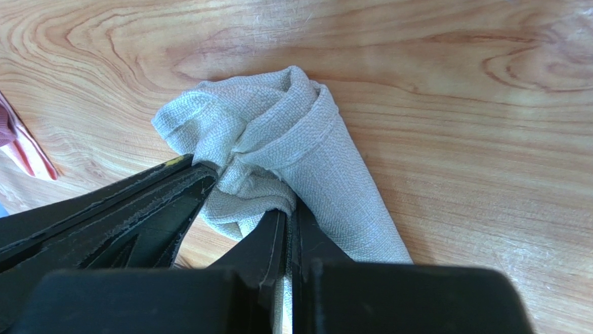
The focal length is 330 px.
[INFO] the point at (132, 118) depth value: 19 cm
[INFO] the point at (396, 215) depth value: 14 cm
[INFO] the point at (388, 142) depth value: 12 cm
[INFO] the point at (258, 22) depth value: 12 cm
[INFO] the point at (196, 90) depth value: 12 cm
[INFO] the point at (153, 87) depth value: 17 cm
